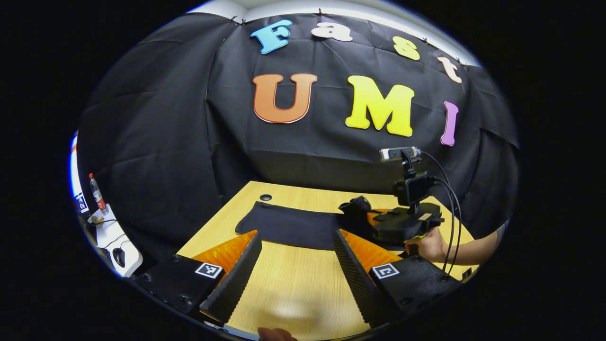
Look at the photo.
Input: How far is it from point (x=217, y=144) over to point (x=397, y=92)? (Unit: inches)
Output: 37.9in
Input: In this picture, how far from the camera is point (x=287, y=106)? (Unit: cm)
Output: 61.3cm
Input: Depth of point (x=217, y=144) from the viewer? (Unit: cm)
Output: 72.3cm
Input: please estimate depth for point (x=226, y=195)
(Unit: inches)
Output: 33.9in
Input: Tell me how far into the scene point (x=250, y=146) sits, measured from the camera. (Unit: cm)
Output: 70.3cm
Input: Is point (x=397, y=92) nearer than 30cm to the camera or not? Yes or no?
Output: no
